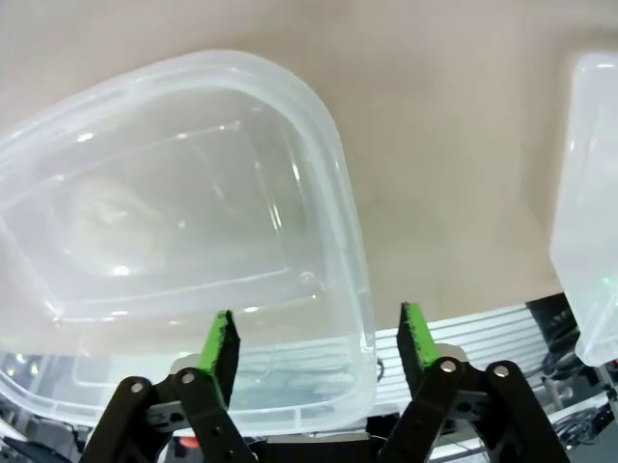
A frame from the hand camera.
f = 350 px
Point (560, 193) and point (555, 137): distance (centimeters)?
4.6
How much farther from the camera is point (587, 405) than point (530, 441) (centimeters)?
50.3
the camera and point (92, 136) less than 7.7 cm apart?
No
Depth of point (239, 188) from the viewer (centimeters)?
20.2
